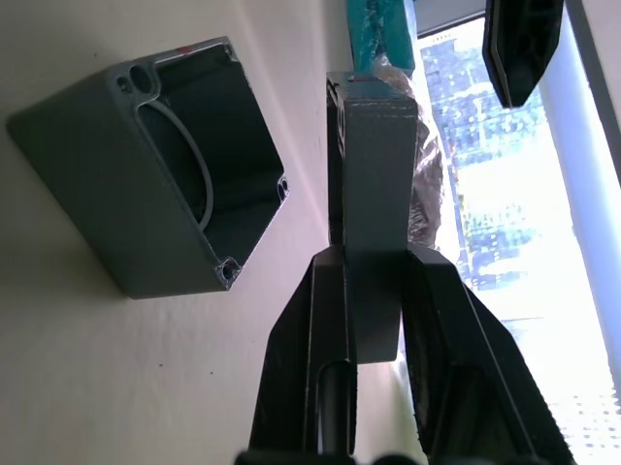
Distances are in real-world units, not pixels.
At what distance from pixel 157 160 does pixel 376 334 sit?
7.4cm

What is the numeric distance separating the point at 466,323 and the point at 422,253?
0.02 meters

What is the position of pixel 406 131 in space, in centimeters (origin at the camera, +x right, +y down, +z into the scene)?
(2.0, -2.0, 7.9)

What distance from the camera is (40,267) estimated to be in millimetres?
103

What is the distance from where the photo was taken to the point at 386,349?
101 mm

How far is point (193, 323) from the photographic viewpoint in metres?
0.16

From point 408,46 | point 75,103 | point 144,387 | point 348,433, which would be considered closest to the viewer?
point 348,433

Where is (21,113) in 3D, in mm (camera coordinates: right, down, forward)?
(-77, -31, 100)

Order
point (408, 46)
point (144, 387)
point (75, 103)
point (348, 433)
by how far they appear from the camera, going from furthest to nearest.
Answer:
point (408, 46) → point (144, 387) → point (75, 103) → point (348, 433)

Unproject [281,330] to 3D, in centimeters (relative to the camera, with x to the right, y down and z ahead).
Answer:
(-0.5, 1.9, 6.9)

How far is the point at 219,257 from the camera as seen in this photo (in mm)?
133

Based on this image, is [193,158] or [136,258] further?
[193,158]

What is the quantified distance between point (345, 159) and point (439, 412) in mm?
52

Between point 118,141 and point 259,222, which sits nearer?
point 118,141

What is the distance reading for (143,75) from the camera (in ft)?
0.33

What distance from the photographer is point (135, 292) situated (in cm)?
12.8

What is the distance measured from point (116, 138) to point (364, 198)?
0.215 feet

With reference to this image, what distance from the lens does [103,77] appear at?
0.09 meters

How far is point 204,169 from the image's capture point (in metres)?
0.17

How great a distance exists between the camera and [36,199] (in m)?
0.10

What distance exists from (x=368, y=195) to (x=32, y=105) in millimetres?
95

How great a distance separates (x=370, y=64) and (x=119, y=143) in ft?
1.32

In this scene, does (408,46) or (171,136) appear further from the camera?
(408,46)
